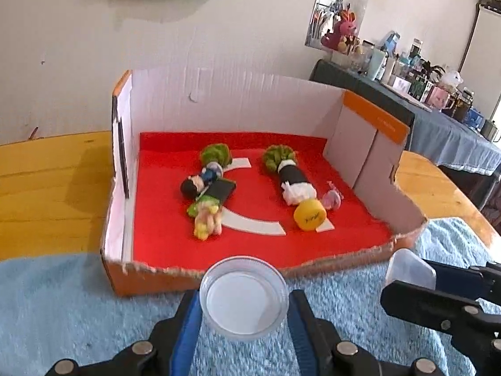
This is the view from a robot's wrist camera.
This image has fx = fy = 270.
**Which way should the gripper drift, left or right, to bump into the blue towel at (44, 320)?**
Left.

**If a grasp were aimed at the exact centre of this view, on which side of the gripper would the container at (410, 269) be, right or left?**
Right.

